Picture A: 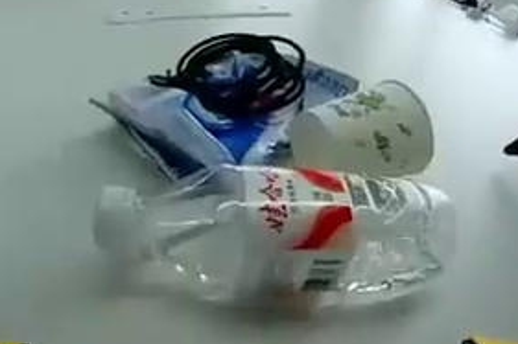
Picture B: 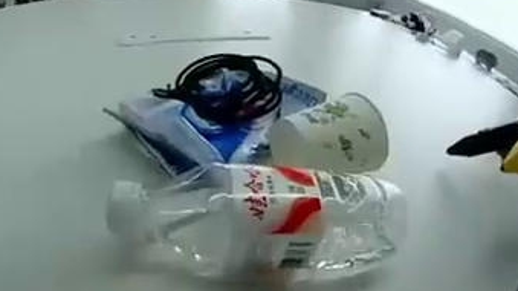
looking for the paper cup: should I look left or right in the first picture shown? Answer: right
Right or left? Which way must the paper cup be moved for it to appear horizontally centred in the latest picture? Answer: left
